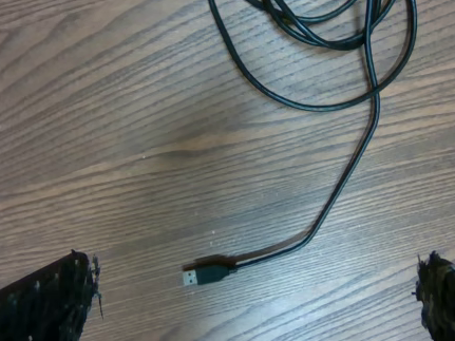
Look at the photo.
**Question:** Ranking the objects by how close they appear to the image's bottom edge, closest first, does the coil at (x=328, y=34) rank above the USB plug at (x=207, y=273)?
**Answer:** no

**Question:** After swapping the USB plug at (x=207, y=273) with the coil at (x=328, y=34), is the coil at (x=328, y=34) on the left or right side of the USB plug at (x=207, y=273), as seen by the camera?
**Answer:** left

**Question:** If a tool sweeps the USB plug at (x=207, y=273) leftward in the camera image, does the USB plug at (x=207, y=273) get closer to the coil at (x=328, y=34)?
**Answer:** no

